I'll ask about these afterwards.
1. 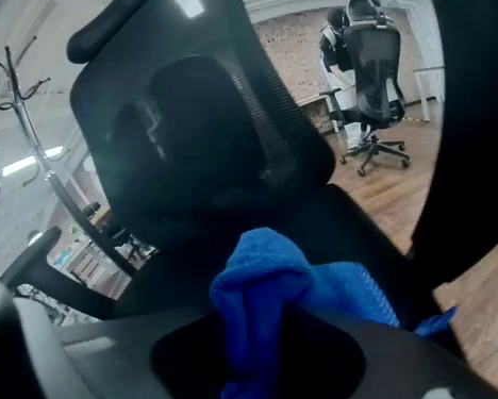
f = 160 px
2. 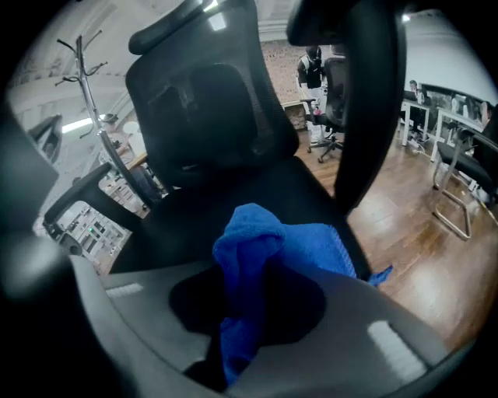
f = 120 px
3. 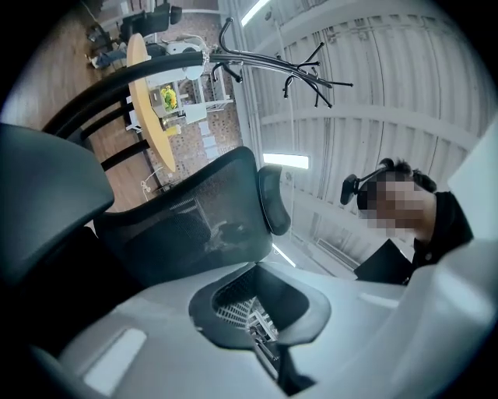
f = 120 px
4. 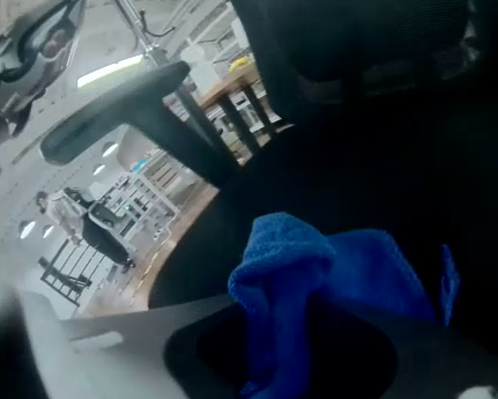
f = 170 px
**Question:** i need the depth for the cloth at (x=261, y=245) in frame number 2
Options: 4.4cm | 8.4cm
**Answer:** 8.4cm

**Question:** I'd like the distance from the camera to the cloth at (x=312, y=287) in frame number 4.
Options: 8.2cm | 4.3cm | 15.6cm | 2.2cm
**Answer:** 8.2cm

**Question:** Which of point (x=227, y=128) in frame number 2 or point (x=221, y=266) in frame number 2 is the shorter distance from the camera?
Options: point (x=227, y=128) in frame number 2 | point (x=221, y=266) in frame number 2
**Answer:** point (x=221, y=266) in frame number 2

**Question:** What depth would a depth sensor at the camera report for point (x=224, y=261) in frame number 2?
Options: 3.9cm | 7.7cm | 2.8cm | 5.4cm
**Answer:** 7.7cm

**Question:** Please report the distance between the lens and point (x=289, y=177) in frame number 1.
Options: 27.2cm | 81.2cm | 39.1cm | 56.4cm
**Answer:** 27.2cm

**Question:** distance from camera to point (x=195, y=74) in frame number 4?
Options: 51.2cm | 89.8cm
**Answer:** 89.8cm

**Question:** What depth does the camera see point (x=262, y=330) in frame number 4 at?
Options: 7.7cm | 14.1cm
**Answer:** 7.7cm

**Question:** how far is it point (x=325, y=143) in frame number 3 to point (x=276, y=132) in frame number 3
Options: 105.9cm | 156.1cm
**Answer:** 105.9cm

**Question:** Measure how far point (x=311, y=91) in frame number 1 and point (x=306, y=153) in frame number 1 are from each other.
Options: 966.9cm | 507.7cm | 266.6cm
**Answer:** 266.6cm

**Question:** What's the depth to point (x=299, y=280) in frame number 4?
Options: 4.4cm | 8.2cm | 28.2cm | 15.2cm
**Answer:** 8.2cm

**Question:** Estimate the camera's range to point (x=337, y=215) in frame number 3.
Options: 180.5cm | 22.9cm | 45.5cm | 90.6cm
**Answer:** 180.5cm

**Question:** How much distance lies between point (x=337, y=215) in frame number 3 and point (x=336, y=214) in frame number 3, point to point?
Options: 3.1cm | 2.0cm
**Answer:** 2.0cm

